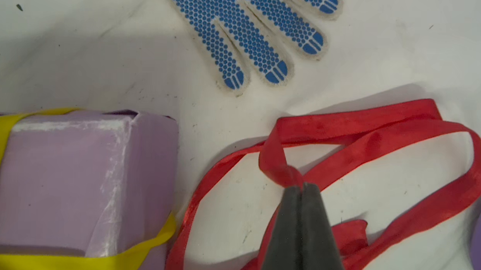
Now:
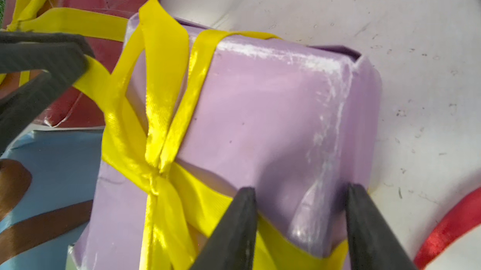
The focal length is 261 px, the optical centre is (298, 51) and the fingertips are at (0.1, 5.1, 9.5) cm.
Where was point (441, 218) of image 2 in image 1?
[195, 200]
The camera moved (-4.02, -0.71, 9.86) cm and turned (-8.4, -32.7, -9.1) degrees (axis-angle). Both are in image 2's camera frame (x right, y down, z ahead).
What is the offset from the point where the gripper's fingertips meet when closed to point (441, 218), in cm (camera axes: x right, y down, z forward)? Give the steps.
Same point in image 1: (195, 200)
Lens distortion: small
Without the rotation = (195, 200) rotated by (8.4, 32.7, 9.1) degrees = (334, 140)
Parallax in x = 334 - 441 = -107 px
Pixels from centre = 334 - 298 = 36 px
Depth = (focal length * move right - pixels from centre * move ahead) / parallax = (261 * (-4.02) - 36 * 9.86) / (-107) = (-1049.22 - 354.96) / (-107) = -1404.18 / (-107) = 13.1 cm
Right of the camera: about 7.2 cm
Down from the camera: about 7.8 cm
Offset = (right, down, depth) - fingertips = (7.2, 7.8, 13.1) - (0.1, 5.1, 9.5) = (7.1, 2.7, 3.6) cm
Between the fingers? no
